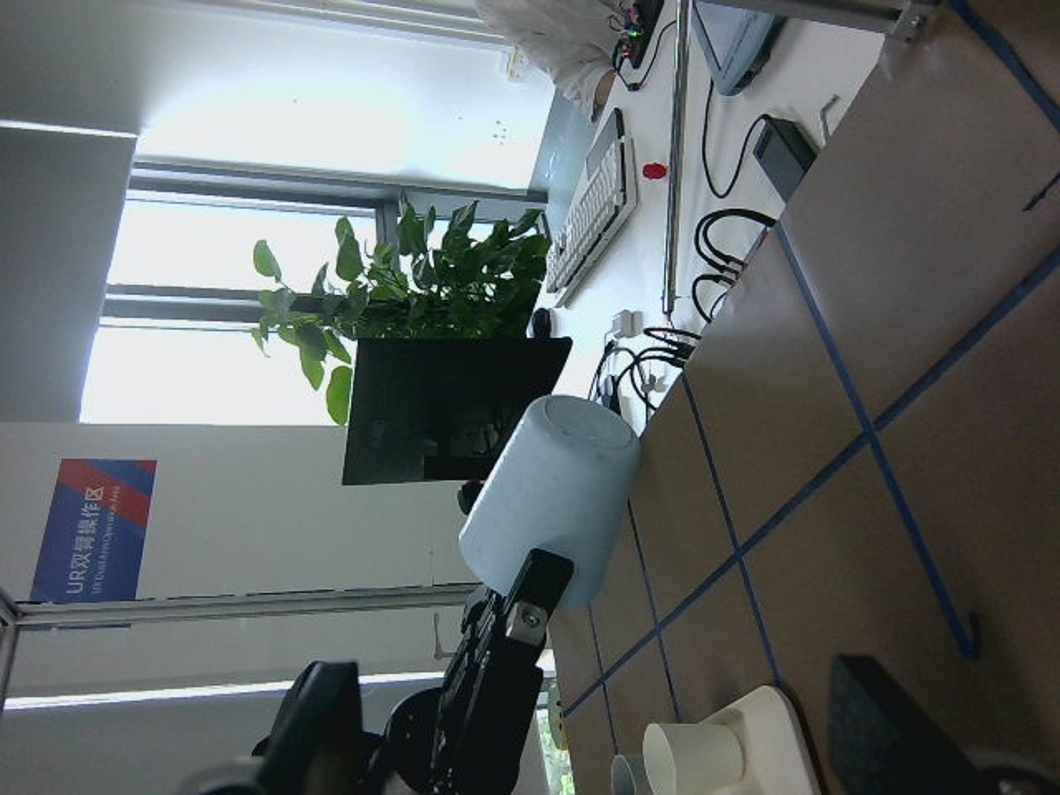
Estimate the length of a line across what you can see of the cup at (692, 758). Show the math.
Actual size ≈ 10.2 cm
Opposite edges: (645, 758), (742, 758)
Size in pixels = 742 - 645 = 97 px
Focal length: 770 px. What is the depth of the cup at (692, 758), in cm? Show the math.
Distance from the camera = focal length × actual size / size in pixels = 770 × 10.2 / 97 = 81.0 cm
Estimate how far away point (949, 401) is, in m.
0.536
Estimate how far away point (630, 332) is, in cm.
127.9
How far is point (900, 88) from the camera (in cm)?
58.3
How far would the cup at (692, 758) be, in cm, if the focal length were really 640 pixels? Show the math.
Distance from the camera = focal length × actual size / size in pixels = 640 × 10.2 / 97 = 67.3 cm
